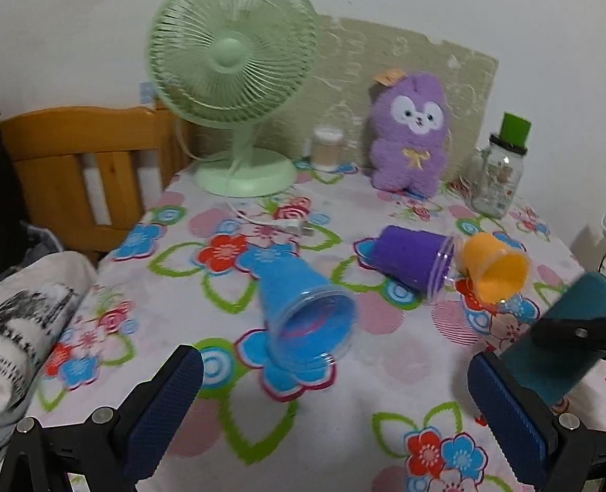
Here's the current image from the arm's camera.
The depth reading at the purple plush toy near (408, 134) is 18.7 inches.
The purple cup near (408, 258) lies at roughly 11.8 inches from the camera.
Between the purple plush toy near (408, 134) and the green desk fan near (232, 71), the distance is 11.6 inches.
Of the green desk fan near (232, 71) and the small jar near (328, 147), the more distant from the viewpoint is the small jar.
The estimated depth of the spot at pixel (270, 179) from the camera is 19.0 inches.
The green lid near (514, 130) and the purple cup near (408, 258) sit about 13.2 inches from each other.
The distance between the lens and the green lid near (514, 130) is 16.2 inches.
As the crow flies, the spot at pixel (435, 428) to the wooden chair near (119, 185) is 27.5 inches.
